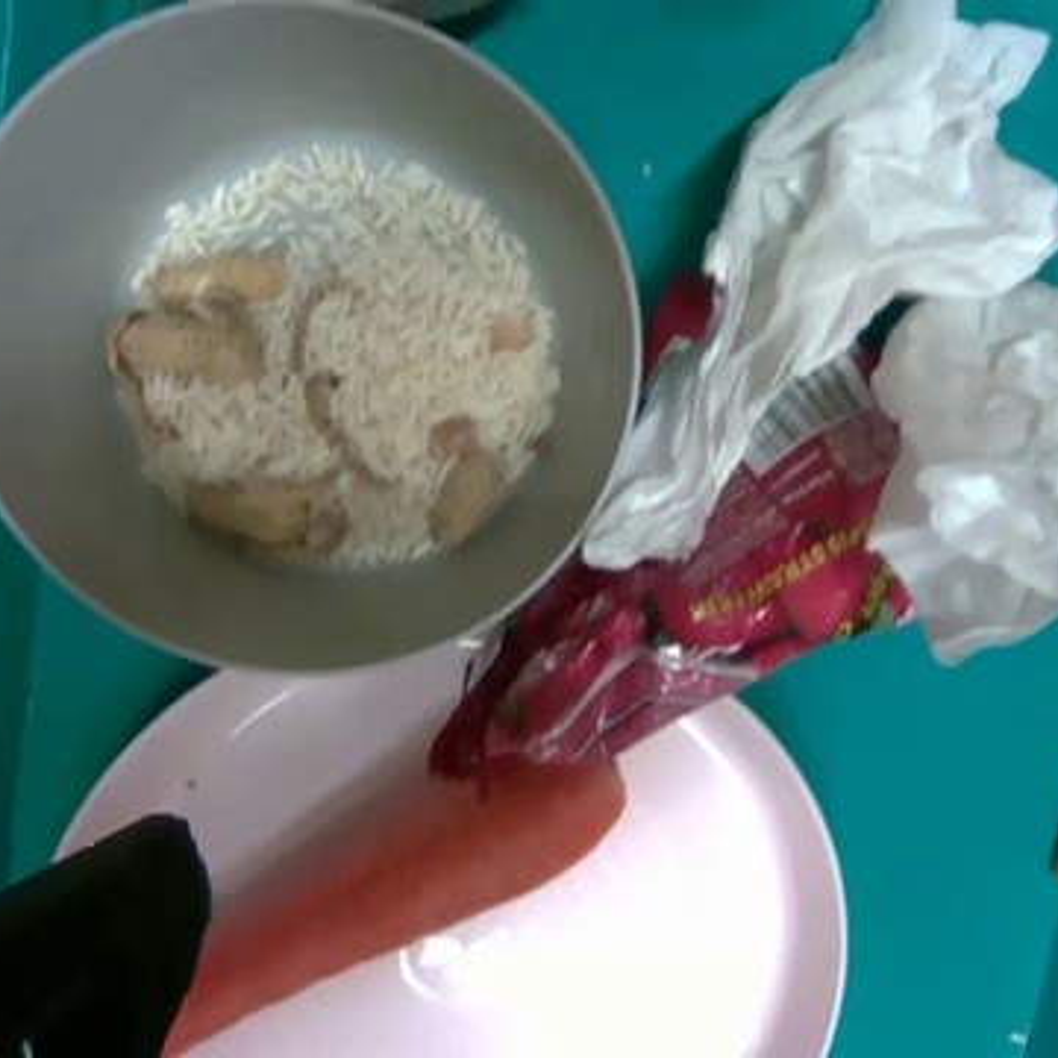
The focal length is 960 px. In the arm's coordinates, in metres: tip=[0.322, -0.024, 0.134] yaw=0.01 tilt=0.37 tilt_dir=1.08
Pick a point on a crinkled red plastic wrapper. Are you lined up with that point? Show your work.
Crinkled red plastic wrapper: pixel (630, 645)
Going straight down, the gripper lands at: (571, 651)
Offset right in the image ≈ 0.012 m
Offset up in the image ≈ 0.000 m
Image right, in the arm's axes = (cos(yaw), sin(yaw)) = (cos(0.01), sin(0.01)) = (1.000, 0.010)
Image up, in the arm's axes = (-sin(yaw), cos(yaw)) = (-0.010, 1.000)
Move = offset right * image right + offset up * image up = 0.012 * (1.000, 0.010) + 0.000 * (-0.010, 1.000) = (0.012, 0.000) m
New position = tip + move = (0.322, -0.024) + (0.012, 0.000) = (0.334, -0.024) m
Length of the move = sqrt(0.012^2 + 0.000^2) = 0.012 m
Lined up (within 0.02 m)? 0.012 < 0.02, so yes
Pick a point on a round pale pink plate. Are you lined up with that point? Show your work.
Round pale pink plate: pixel (668, 956)
Going straight down, the gripper lands at: (571, 651)
Offset right in the image ≈ 0.030 m
Offset up in the image ≈ -0.096 m
Image right, in the arm's axes = (cos(yaw), sin(yaw)) = (cos(0.01), sin(0.01)) = (1.000, 0.010)
Image up, in the arm's axes = (-sin(yaw), cos(yaw)) = (-0.010, 1.000)
Move = offset right * image right + offset up * image up = 0.030 * (1.000, 0.010) + (-0.096) * (-0.010, 1.000) = (0.031, -0.096) m
New position = tip + move = (0.322, -0.024) + (0.031, -0.096) = (0.353, -0.120) m
Length of the move = sqrt(0.031^2 + (-0.096)^2) = 0.101 m
Lined up (within 0.02 m)? 0.101 >= 0.02, so no
